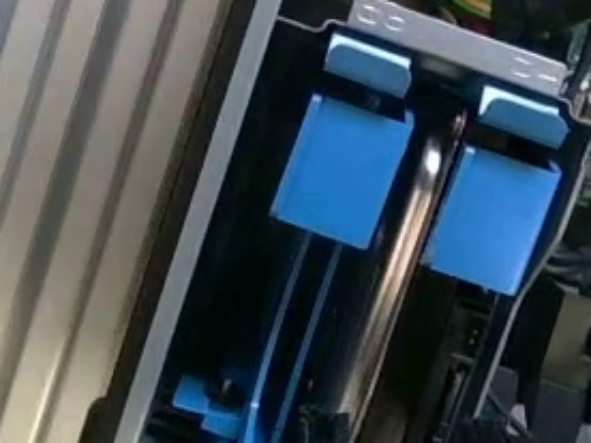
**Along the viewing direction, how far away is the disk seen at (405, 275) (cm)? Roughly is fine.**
18 centimetres

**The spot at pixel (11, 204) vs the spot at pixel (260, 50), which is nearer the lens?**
the spot at pixel (260, 50)

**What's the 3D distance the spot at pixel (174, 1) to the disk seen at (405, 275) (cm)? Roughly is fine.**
18 centimetres

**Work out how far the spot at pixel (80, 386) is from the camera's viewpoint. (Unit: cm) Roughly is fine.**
34 centimetres

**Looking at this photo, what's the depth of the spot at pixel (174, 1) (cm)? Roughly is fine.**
31 centimetres

